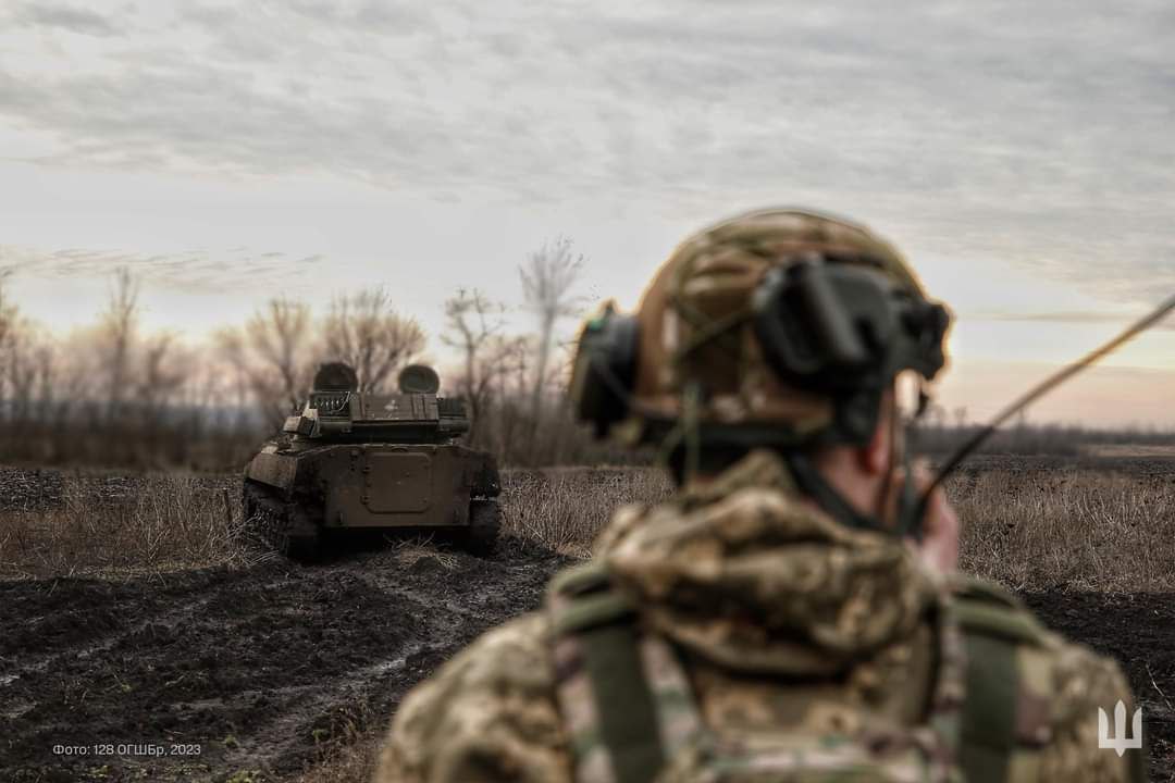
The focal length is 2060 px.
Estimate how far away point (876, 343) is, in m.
1.557
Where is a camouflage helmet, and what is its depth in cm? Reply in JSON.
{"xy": [763, 336], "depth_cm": 153.6}
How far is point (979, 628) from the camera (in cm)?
160.3
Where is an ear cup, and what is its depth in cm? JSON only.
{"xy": [825, 325], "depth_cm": 150.4}
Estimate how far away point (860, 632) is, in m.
1.433
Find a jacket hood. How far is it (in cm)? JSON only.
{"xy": [766, 575], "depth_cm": 139.7}
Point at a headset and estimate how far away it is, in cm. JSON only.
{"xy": [795, 343], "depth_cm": 154.4}
